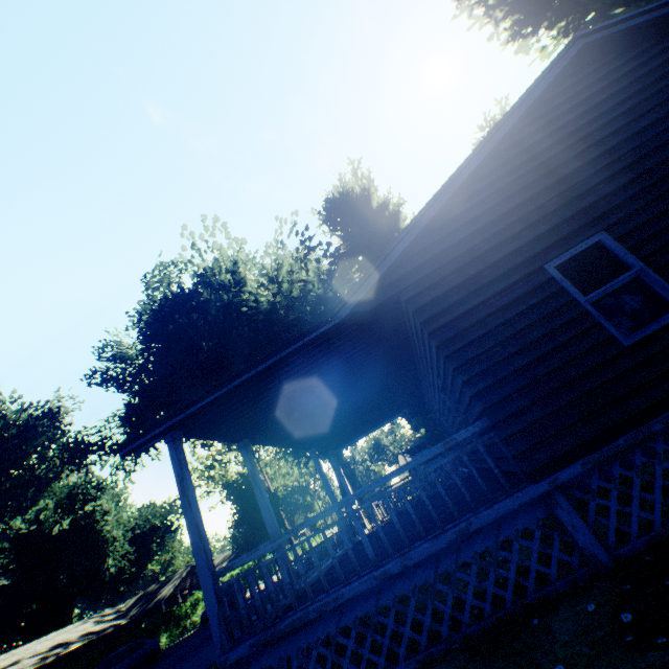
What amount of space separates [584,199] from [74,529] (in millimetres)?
59041

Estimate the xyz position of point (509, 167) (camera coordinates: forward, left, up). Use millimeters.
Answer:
(6086, -3186, 3033)

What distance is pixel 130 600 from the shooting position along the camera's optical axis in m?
41.6

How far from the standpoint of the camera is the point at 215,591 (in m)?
5.06

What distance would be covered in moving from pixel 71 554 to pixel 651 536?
58.0m

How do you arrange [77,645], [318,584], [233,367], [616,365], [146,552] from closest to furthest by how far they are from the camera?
[616,365] → [318,584] → [233,367] → [77,645] → [146,552]

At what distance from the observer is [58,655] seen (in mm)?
30125

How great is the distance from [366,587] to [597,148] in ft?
25.6

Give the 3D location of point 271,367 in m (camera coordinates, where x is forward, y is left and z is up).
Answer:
(5.63, 1.06, -0.55)

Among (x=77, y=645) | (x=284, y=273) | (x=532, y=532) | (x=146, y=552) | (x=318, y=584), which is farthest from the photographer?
(x=146, y=552)

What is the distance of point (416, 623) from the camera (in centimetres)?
527

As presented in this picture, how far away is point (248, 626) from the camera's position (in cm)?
480

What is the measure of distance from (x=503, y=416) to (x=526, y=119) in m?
5.61

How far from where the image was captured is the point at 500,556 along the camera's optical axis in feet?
20.3

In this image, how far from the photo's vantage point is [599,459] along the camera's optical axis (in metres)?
4.16

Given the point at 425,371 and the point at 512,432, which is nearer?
the point at 512,432

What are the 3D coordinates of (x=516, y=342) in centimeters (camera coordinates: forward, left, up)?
(502, -274, -12)

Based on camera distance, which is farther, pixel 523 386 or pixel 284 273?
pixel 284 273

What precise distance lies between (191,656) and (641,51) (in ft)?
79.4

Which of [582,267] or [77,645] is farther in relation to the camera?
[77,645]

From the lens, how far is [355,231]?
20547mm

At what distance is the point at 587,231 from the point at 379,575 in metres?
5.95

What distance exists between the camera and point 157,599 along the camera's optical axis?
36.5 metres
